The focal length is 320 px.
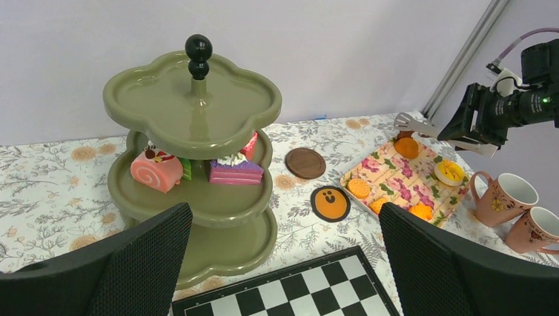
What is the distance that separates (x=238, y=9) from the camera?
555 mm

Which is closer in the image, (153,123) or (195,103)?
(153,123)

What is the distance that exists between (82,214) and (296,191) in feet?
1.229

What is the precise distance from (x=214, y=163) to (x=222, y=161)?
0.034 ft

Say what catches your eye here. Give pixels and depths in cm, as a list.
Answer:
- pink swiss roll (156, 170): 39.6 cm
- layered slice (235, 170): 43.7 cm
- olive three-tier stand (198, 111): 37.3 cm

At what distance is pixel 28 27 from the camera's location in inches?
18.49

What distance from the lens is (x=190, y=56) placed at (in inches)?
13.82

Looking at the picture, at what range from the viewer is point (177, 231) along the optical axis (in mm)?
127

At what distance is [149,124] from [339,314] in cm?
37.0

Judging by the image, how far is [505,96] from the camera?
57.1cm

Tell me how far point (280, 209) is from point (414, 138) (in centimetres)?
44.9

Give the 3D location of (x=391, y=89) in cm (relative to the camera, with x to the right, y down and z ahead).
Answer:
(30.2, -18.3, 84.8)

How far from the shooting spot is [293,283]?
48.4cm

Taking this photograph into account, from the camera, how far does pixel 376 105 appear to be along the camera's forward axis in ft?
2.863

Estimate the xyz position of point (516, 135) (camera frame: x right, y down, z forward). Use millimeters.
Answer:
(575, -54, 747)

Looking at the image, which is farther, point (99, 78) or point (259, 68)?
point (259, 68)

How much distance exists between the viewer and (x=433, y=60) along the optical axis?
82.0 cm

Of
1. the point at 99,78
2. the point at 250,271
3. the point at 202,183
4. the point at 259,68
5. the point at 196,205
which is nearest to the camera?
the point at 196,205
